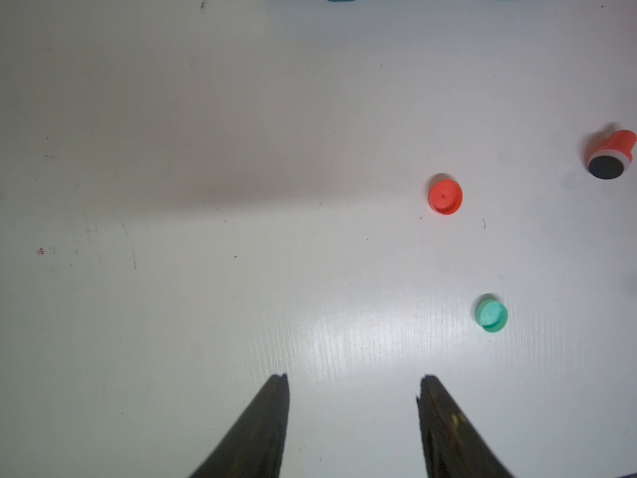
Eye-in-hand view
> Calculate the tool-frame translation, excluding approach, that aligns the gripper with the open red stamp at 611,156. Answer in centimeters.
The gripper should go 20.6 centimeters to the right and 4.7 centimeters up.
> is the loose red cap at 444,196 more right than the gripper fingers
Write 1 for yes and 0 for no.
1
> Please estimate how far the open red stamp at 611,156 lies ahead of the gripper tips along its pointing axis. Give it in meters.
That'd be 0.156 meters.
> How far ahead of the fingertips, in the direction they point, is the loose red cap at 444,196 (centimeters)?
14.5 centimeters ahead.
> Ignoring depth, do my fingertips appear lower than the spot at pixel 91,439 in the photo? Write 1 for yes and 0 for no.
0.
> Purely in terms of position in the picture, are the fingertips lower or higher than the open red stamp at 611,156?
The fingertips are lower in the picture.
